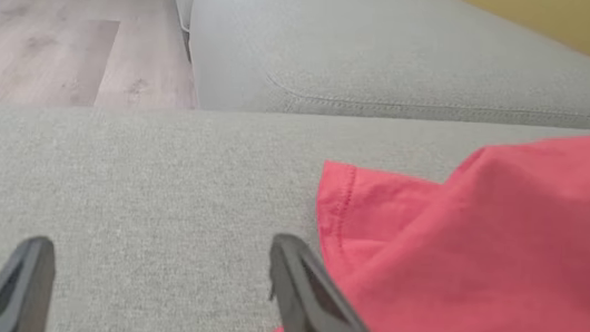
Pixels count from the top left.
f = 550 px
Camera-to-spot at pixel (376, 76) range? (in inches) 27.4
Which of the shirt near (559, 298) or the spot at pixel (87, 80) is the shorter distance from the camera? shirt near (559, 298)
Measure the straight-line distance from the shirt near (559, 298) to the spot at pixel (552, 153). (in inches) 2.7
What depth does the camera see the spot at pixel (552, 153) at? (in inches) 11.1
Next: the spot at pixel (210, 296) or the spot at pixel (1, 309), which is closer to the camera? spot at pixel (1, 309)
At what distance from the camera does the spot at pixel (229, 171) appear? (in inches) 13.2
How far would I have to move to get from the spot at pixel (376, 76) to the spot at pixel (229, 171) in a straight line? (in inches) 15.7
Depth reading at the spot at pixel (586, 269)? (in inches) 10.0
